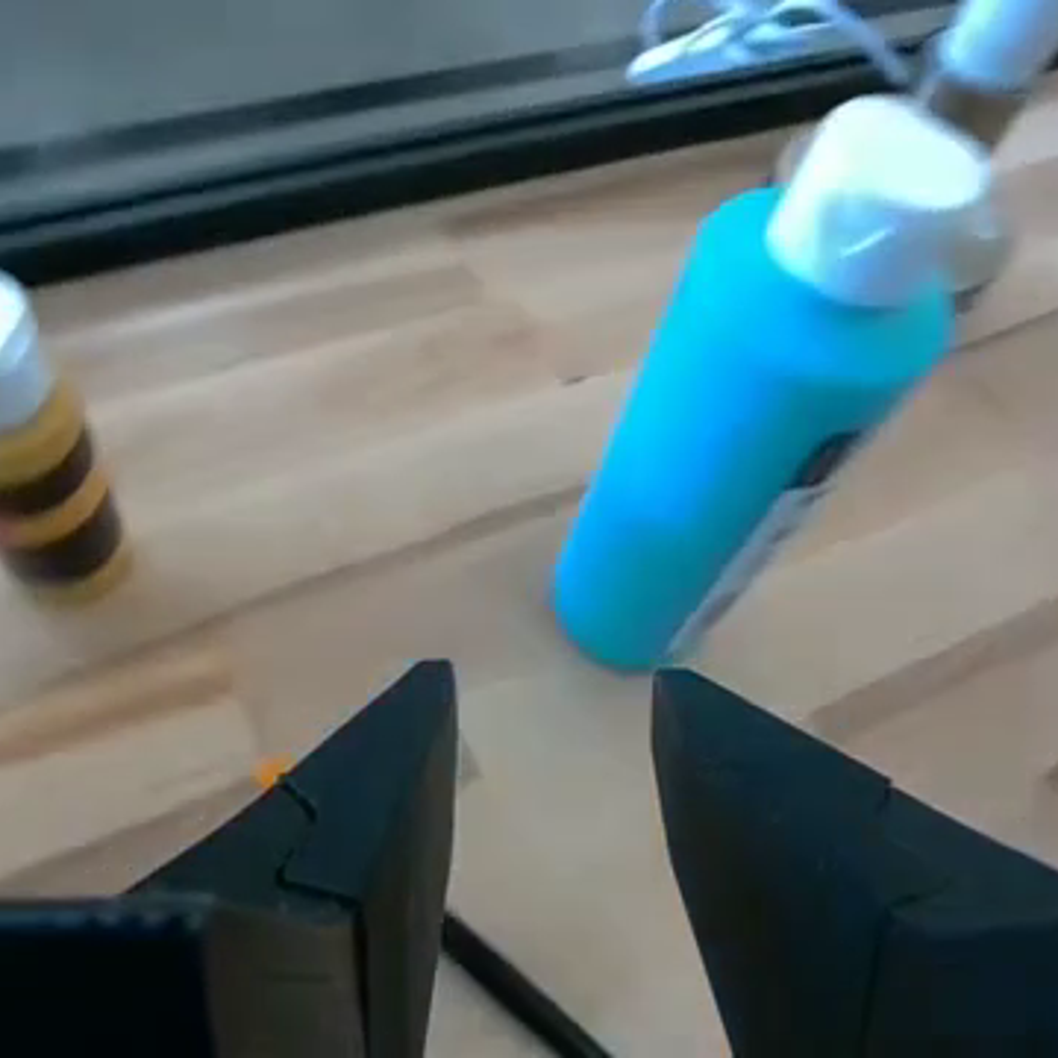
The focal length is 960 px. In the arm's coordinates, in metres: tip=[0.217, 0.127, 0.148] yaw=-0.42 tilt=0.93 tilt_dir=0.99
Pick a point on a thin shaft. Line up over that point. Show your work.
Thin shaft: pixel (506, 985)
Spot straight below the gripper: (394, 937)
Error right in the picture ≈ 0.027 m
Error up in the picture ≈ -0.011 m
Picture right, in the arm's axes = (cos(yaw), sin(yaw)) = (cos(-0.42), sin(-0.42)) = (0.913, -0.408)
Picture up, in the arm's axes = (-sin(yaw), cos(yaw)) = (0.408, 0.913)
Move = error right × picture right + error up × picture up = 0.027 × (0.913, -0.408) + (-0.011) × (0.408, 0.913) = (0.020, -0.021) m
New position = tip + move = (0.217, 0.127) + (0.020, -0.021) = (0.237, 0.106) m
Length of the move = √(0.020² + (-0.021)²) = 0.029 m
Lined up already (within 0.02 m)? 0.029 ≥ 0.02, so no
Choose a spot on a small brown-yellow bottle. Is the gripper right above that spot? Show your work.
Small brown-yellow bottle: pixel (7, 442)
Spot straight below the gripper: (394, 937)
Error right in the picture ≈ -0.095 m
Error up in the picture ≈ 0.083 m
Picture right, in the arm's axes = (cos(yaw), sin(yaw)) = (cos(-0.42), sin(-0.42)) = (0.913, -0.408)
Picture up, in the arm's axes = (-sin(yaw), cos(yaw)) = (0.408, 0.913)
Move = error right × picture right + error up × picture up = -0.095 × (0.913, -0.408) + 0.083 × (0.408, 0.913) = (-0.053, 0.115) m
New position = tip + move = (0.217, 0.127) + (-0.053, 0.115) = (0.164, 0.242) m
Length of the move = √((-0.053)² + 0.115²) = 0.127 m
Lined up (within 0.02 m)? 0.127 ≥ 0.02, so no
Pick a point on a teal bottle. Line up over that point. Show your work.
Teal bottle: pixel (756, 412)
Spot straight below the gripper: (394, 937)
Error right in the picture ≈ 0.047 m
Error up in the picture ≈ 0.068 m
Picture right, in the arm's axes = (cos(yaw), sin(yaw)) = (cos(-0.42), sin(-0.42)) = (0.913, -0.408)
Picture up, in the arm's axes = (-sin(yaw), cos(yaw)) = (0.408, 0.913)
Move = error right × picture right + error up × picture up = 0.047 × (0.913, -0.408) + 0.068 × (0.408, 0.913) = (0.071, 0.043) m
New position = tip + move = (0.217, 0.127) + (0.071, 0.043) = (0.288, 0.170) m
Length of the move = √(0.071² + 0.043²) = 0.083 m
Lined up already (within 0.02 m)? 0.083 ≥ 0.02, so no
